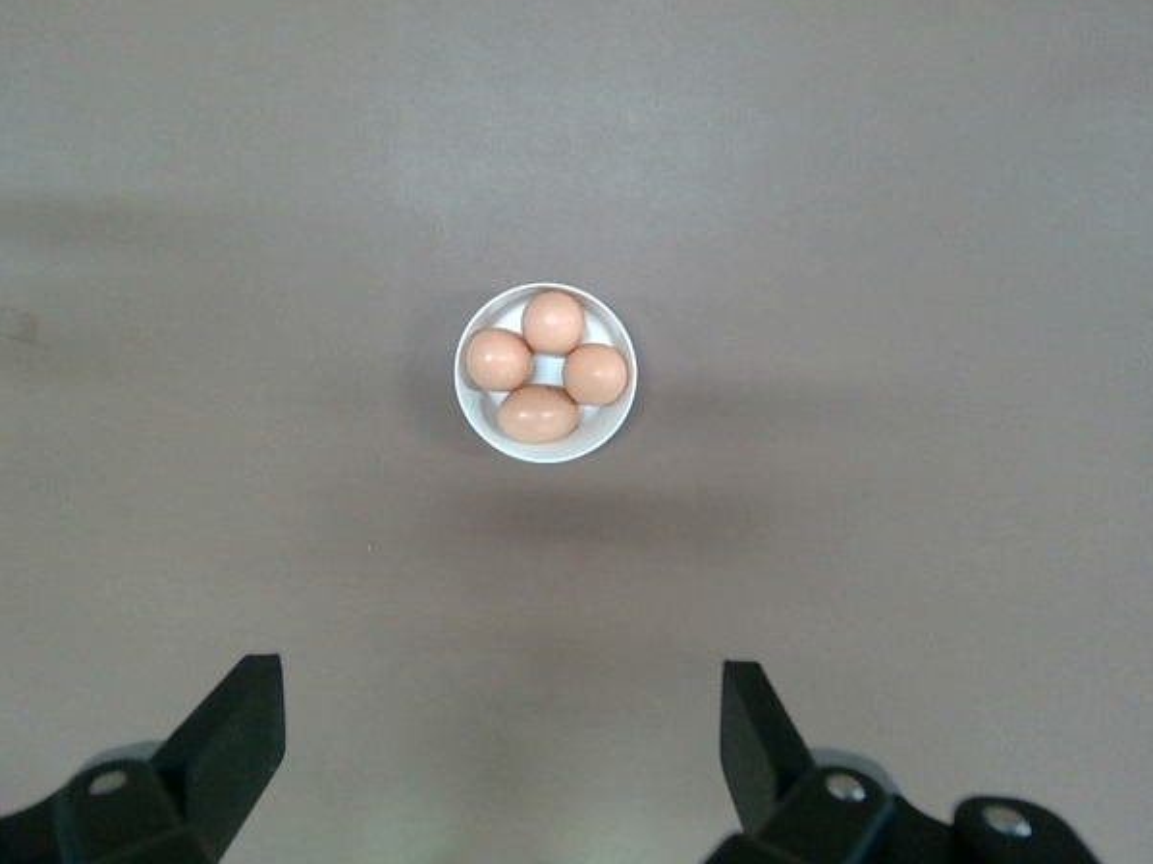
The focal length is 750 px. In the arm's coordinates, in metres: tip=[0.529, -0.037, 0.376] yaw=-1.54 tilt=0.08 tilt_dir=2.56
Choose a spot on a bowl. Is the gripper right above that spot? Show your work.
Bowl: at (548, 373)
Spot straight below the gripper: (559, 404)
Offset right in the image ~ -0.009 m
Offset up in the image ~ 0.015 m
Image right, in the arm's axes = (cos(yaw), sin(yaw)) = (cos(-1.54), sin(-1.54)) = (0.031, -1.000)
Image up, in the arm's axes = (-sin(yaw), cos(yaw)) = (1.000, 0.031)
Move = offset right * image right + offset up * image up = -0.009 * (0.031, -1.000) + 0.015 * (1.000, 0.031) = (0.015, 0.009) m
New position = tip + move = (0.529, -0.037) + (0.015, 0.009) = (0.544, -0.028) m
Distance to move = sqrt(0.015**2 + 0.009**2) = 0.017 m
Lined up (within 0.02 m)? 0.017 < 0.02, so yes
